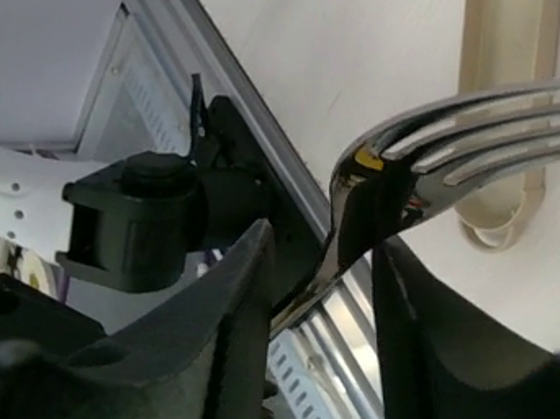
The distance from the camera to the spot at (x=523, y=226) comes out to 334 millimeters.
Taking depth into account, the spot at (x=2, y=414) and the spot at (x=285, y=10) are 472 millimeters apart.
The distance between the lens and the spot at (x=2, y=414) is 36 millimeters.
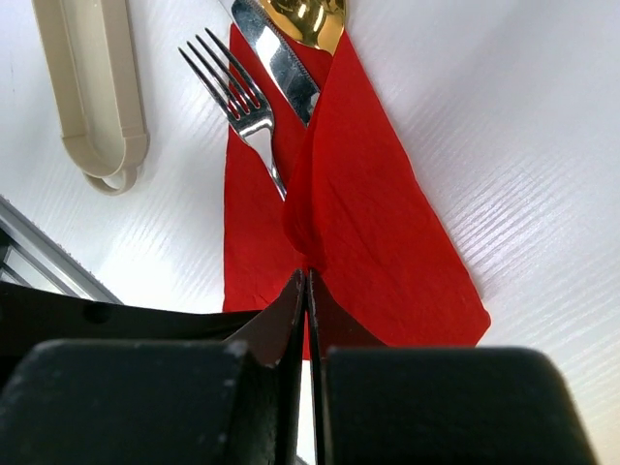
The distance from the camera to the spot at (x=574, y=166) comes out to 178 millimeters.
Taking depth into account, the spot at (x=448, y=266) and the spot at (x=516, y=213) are 45 millimeters apart.
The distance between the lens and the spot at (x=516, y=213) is 193 millimeters.
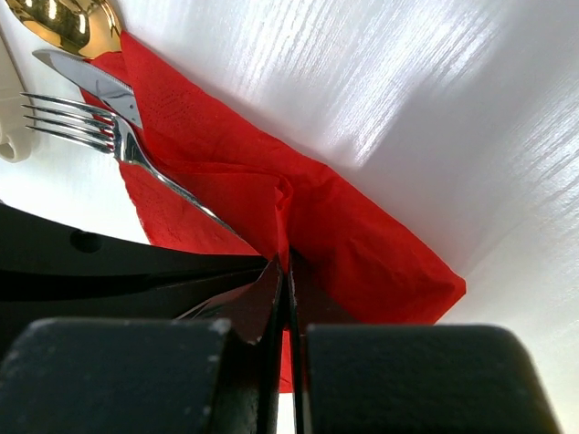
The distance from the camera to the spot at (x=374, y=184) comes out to 135 millimeters.
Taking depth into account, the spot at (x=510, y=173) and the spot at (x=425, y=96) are 36 millimeters apart.
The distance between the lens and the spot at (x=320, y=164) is 139 millimeters.
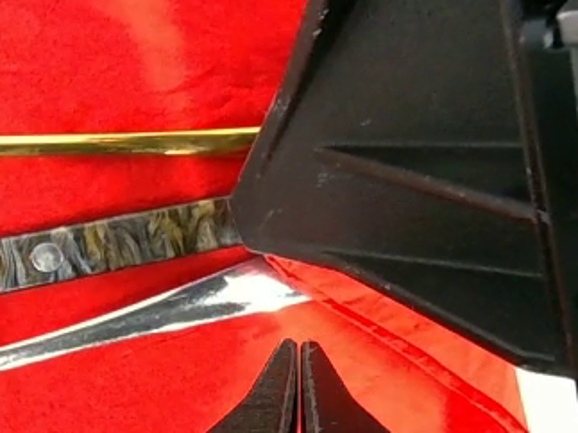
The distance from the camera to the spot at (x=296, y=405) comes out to 110 millimeters.
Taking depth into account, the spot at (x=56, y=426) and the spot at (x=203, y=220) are 57 millimeters apart.
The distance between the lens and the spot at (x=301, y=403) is 113 millimeters.
